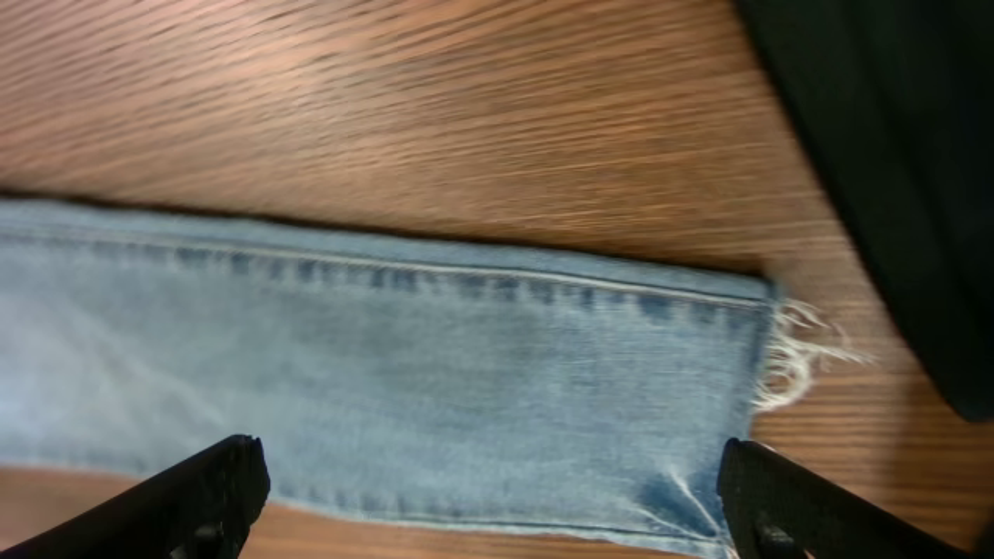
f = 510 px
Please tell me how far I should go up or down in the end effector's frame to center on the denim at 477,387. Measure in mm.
down by 47 millimetres
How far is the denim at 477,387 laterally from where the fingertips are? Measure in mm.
left by 6 millimetres
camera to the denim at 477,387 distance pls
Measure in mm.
192 millimetres
